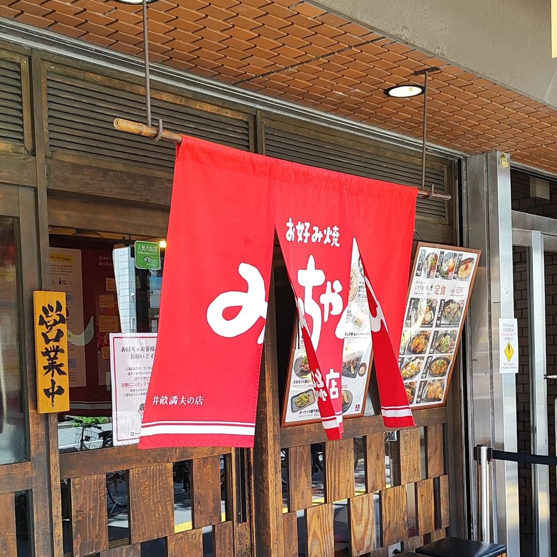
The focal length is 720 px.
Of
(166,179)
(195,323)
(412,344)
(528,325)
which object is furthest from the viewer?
(528,325)

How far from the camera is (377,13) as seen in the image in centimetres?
334

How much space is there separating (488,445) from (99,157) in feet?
12.3

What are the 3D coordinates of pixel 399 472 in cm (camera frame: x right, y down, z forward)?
(88, 141, 524)

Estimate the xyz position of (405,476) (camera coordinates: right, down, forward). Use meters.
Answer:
(0.93, 1.45, 5.26)

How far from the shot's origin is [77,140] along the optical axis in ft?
11.3

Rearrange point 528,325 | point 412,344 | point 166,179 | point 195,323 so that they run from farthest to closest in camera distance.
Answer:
point 528,325
point 412,344
point 166,179
point 195,323

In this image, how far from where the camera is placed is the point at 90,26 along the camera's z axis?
325 centimetres

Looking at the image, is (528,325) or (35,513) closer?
(35,513)

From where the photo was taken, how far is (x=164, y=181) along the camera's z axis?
384cm

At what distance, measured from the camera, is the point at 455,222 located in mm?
5805

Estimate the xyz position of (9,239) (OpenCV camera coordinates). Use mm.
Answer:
(-1220, -179, 3250)

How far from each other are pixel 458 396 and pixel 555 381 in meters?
1.33

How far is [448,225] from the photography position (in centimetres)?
578

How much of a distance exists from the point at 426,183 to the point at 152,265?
257 centimetres

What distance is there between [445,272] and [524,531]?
8.37 ft

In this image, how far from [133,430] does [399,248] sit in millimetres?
1665

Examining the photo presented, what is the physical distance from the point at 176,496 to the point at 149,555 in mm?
322

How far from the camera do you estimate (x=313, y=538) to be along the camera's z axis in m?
4.57

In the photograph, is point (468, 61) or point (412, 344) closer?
point (468, 61)

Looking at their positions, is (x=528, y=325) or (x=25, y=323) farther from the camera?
(x=528, y=325)

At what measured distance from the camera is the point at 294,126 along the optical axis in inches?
179

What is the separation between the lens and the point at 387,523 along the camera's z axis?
5.08 meters
